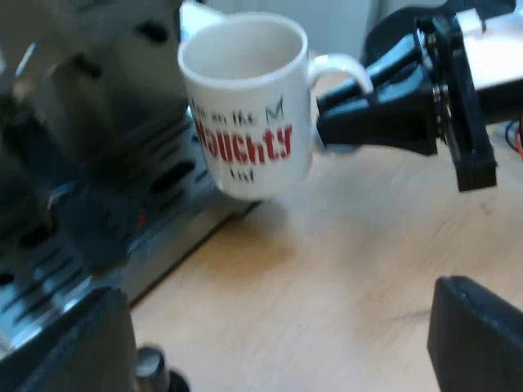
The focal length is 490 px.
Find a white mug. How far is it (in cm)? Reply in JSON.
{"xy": [246, 106], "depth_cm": 28.6}
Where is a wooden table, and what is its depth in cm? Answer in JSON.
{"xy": [327, 278], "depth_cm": 46.3}
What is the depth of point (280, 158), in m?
0.32
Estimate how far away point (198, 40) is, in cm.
31.9
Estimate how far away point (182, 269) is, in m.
0.46
